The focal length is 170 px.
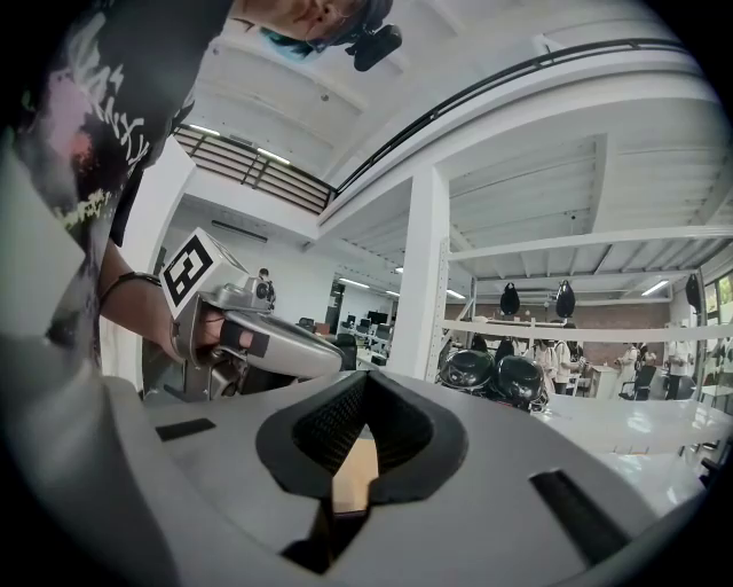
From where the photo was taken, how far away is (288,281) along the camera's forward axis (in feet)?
13.428

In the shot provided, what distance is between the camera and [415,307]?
3.488 ft

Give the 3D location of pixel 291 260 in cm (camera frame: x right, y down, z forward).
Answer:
(-190.1, -77.0, 414.8)

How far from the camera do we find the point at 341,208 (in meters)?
2.542

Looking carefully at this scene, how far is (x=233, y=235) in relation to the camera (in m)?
3.327

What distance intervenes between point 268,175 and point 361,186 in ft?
7.182

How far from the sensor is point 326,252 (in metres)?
4.399

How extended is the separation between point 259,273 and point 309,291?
4.372 feet

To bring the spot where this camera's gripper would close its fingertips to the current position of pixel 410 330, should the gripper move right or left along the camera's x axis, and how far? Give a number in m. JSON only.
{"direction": "right", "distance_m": 0.281}

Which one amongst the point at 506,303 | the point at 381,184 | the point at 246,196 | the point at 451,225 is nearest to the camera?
the point at 506,303

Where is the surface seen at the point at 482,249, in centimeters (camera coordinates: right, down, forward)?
(69.0, -24.9, 90.4)

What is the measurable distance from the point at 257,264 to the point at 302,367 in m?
4.402

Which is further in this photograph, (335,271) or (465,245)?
(335,271)

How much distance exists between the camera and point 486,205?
1732mm

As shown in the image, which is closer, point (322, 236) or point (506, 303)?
point (506, 303)

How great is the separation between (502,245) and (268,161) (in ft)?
13.383

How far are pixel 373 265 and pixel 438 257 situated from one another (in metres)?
3.373

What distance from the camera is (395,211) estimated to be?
7.121 feet

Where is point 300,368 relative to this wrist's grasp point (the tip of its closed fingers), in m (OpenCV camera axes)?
(-0.050, 0.014, 0.030)

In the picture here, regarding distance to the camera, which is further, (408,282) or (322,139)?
(322,139)

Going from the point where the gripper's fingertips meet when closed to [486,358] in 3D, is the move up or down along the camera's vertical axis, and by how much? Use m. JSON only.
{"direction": "down", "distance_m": 0.368}

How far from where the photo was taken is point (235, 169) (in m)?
2.412

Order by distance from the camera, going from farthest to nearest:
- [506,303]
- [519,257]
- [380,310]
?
[380,310] → [506,303] → [519,257]

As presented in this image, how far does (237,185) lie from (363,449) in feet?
13.031

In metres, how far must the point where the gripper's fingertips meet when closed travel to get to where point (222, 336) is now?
0.130

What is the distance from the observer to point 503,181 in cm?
132.2

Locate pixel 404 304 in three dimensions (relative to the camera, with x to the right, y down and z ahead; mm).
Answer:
(255, 88, 1137)
